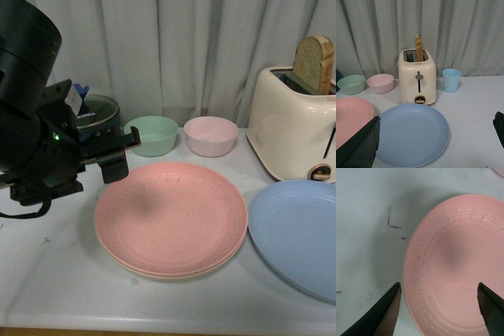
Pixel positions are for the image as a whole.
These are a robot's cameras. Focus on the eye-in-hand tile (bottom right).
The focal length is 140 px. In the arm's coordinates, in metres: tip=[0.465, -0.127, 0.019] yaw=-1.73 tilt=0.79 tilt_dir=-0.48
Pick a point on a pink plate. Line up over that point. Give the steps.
Pink plate: pixel (469, 266)
Going straight down, the gripper lands at: (413, 283)
Gap right in the image ~ 0.089 m
Gap up in the image ~ 0.026 m
Image right, in the arm's axes = (cos(yaw), sin(yaw)) = (cos(-1.73), sin(-1.73)) = (-0.159, -0.987)
Image up, in the arm's axes = (-sin(yaw), cos(yaw)) = (0.987, -0.159)
Move = gap right * image right + gap up * image up = 0.089 * (-0.159, -0.987) + 0.026 * (0.987, -0.159) = (0.012, -0.092) m
Target = tip + move = (0.465, -0.127) + (0.012, -0.092) = (0.477, -0.219) m
Length of the move = sqrt(0.012**2 + (-0.092)**2) = 0.093 m
Lined up already (within 0.02 m)? 0.093 >= 0.02, so no
